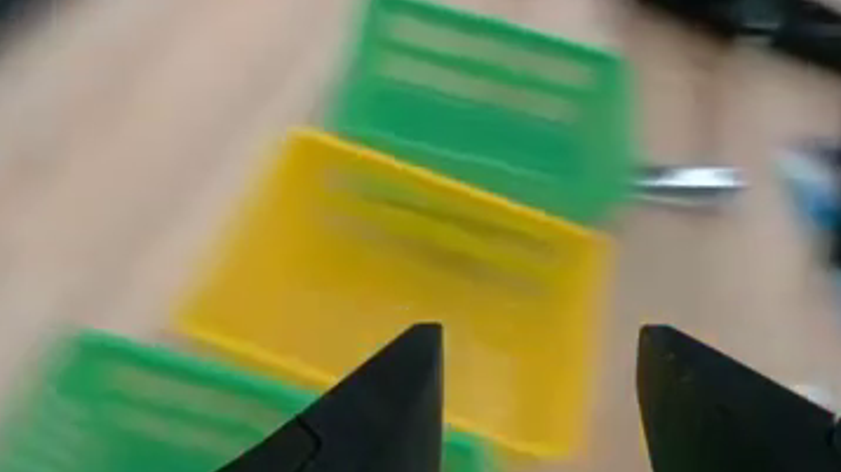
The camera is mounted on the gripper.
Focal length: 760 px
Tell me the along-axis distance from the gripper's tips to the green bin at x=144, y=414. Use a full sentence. Along the tool axis, the green bin at x=144, y=414 sits beyond the tool tip by 5.4 inches.
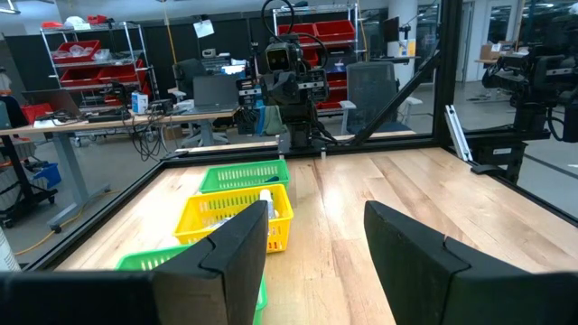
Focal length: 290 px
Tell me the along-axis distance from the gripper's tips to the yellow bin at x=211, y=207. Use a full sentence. Along the tool axis, the yellow bin at x=211, y=207 sits beyond the tool tip by 12.4 inches.
